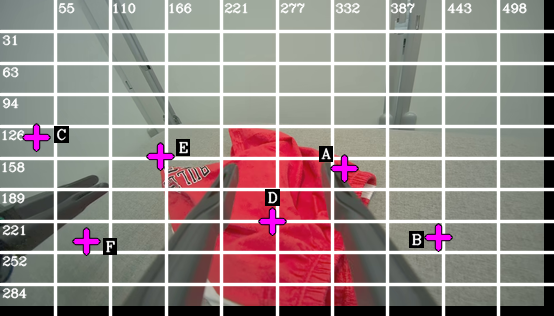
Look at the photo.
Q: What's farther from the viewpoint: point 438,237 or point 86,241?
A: Point 86,241
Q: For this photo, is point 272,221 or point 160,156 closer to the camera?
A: Point 272,221
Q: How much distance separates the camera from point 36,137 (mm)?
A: 557 mm
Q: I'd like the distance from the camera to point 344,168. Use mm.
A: 242 mm
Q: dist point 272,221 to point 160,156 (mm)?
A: 350 mm
